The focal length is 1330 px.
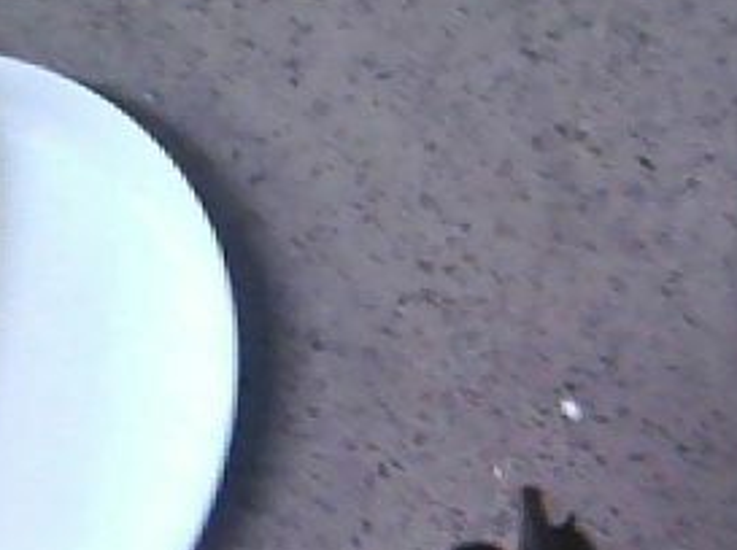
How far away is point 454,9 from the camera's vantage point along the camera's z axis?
334mm

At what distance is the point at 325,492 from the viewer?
0.989ft

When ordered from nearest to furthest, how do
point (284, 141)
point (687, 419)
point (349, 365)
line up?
point (687, 419), point (349, 365), point (284, 141)

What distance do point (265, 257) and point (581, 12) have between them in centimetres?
9.8

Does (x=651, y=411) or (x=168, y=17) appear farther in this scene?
(x=168, y=17)

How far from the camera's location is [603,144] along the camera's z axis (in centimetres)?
31.3

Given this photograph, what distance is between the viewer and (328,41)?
0.340 meters

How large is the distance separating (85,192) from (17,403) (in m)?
0.053

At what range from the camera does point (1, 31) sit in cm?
36.2

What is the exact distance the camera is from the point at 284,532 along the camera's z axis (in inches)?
11.84

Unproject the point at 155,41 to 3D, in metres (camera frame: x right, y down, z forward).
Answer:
(-0.054, -0.060, 0.351)

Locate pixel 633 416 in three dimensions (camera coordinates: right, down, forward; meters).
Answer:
(0.059, 0.031, 0.290)

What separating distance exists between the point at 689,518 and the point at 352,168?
0.117 metres

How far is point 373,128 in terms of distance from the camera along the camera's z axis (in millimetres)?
329

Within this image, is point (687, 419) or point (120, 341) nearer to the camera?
point (687, 419)

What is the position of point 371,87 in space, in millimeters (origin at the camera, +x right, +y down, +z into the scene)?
(1, -47, 333)

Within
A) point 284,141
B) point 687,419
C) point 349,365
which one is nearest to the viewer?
point 687,419

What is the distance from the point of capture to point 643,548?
0.920 ft

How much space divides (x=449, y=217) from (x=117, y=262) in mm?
80

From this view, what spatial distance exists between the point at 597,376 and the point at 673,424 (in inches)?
0.79

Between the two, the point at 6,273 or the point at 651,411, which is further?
the point at 6,273

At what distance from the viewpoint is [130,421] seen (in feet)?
1.028
